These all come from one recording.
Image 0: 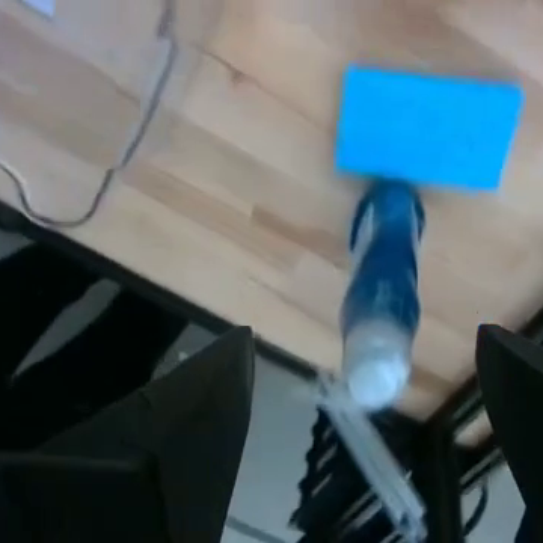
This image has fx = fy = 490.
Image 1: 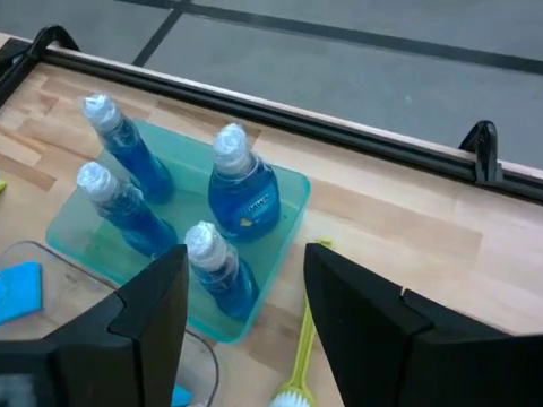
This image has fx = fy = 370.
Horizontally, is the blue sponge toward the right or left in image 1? left
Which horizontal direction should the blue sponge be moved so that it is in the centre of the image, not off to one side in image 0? left
